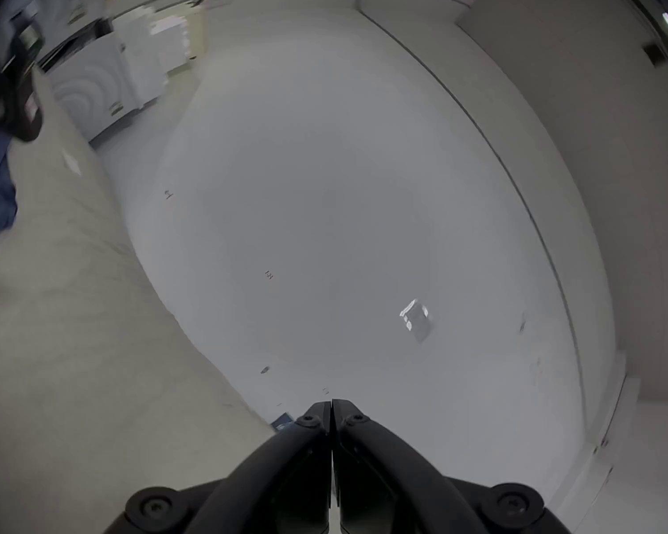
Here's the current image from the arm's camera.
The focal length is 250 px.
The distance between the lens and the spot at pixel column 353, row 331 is 1.20 m.
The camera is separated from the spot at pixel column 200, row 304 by 1.02 m.
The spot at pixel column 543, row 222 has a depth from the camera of 1.80 m.
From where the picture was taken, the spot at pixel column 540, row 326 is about 1.68 m away.
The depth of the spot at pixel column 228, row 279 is 1.08 m.
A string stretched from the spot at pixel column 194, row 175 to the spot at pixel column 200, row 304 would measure 0.65 m.
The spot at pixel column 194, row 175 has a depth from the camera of 1.11 m.
